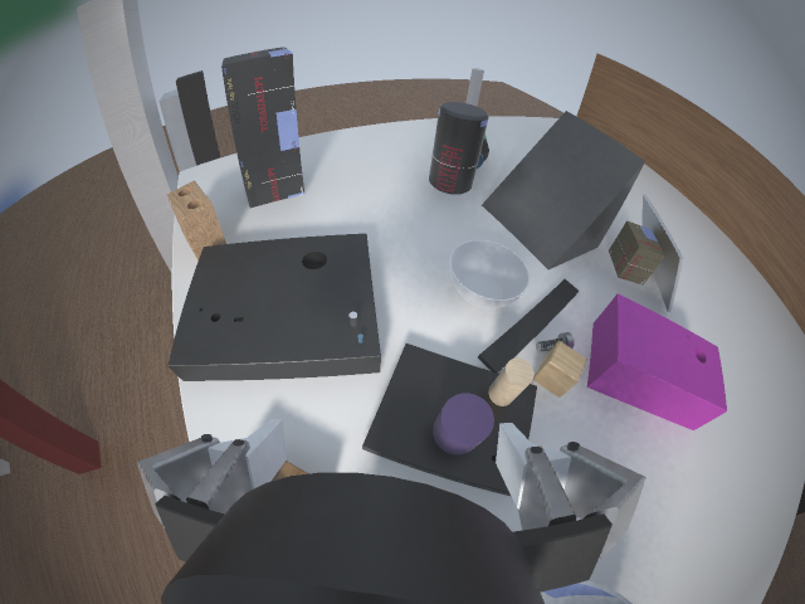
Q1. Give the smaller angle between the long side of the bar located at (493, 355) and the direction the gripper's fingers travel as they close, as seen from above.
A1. approx. 40°

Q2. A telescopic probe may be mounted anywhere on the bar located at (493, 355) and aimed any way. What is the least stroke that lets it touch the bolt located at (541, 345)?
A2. approx. 0.7 cm

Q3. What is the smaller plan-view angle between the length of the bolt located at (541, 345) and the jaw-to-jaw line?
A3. approx. 11°

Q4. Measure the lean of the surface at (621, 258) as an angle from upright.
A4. approx. 0°

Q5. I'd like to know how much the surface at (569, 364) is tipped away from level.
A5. approx. 1°

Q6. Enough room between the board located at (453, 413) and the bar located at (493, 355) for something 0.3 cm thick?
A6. yep

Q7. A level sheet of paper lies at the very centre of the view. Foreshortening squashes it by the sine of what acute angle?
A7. approx. 52°

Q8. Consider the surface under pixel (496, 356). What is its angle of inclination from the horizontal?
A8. approx. 0°

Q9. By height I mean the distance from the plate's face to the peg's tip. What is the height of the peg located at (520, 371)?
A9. approx. 4.1 cm

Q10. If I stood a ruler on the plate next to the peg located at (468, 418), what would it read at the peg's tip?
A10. approx. 3.3 cm

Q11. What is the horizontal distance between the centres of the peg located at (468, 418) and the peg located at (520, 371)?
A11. approx. 5.1 cm

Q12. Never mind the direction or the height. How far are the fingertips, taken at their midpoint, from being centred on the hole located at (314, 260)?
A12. approx. 20.1 cm

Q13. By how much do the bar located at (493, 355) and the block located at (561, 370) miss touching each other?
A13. approx. 2.1 cm

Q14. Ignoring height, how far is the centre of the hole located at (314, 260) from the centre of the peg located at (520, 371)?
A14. approx. 20.8 cm

